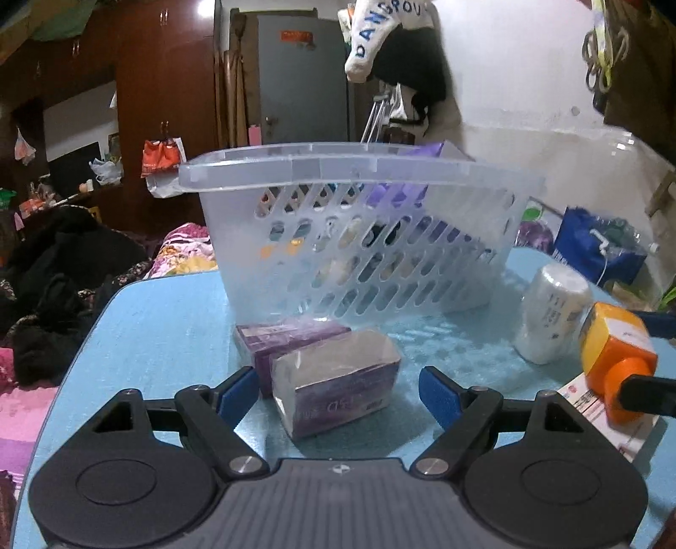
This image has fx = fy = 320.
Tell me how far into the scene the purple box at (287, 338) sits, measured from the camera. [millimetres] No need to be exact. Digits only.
174
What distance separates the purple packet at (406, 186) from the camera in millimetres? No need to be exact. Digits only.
184
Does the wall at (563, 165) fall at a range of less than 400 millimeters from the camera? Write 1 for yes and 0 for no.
0
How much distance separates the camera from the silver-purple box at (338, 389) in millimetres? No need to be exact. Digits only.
141
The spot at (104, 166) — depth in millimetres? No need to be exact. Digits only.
1814
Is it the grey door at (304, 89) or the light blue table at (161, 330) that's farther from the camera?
grey door
